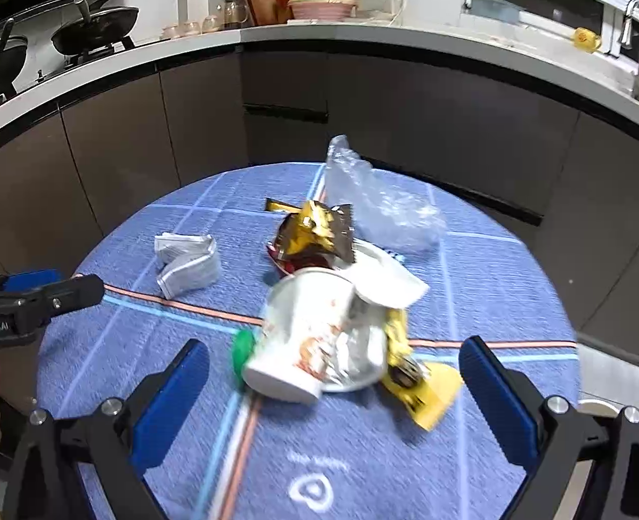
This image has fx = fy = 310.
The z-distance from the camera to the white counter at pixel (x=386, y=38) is 62 centimeters.
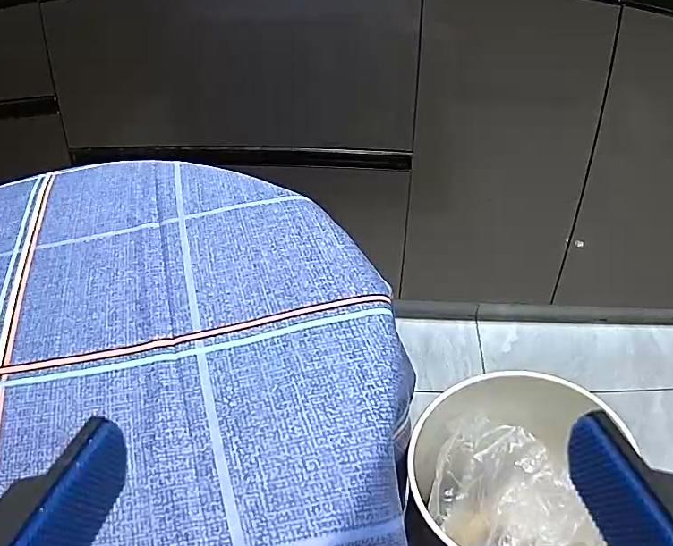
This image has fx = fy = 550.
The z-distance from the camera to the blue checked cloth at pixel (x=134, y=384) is 34 centimeters.
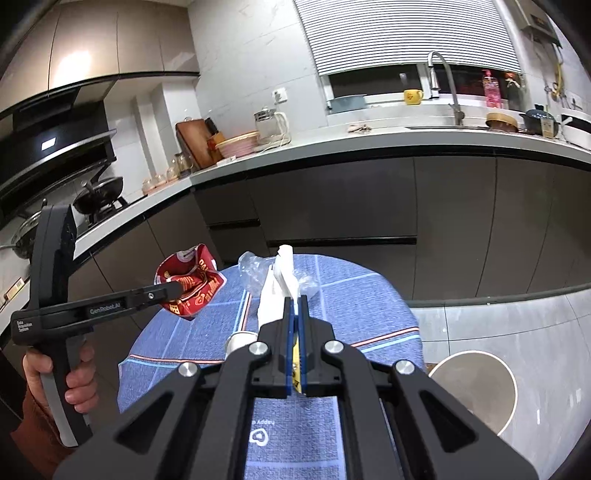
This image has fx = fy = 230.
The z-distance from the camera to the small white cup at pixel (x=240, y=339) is 28 centimeters.
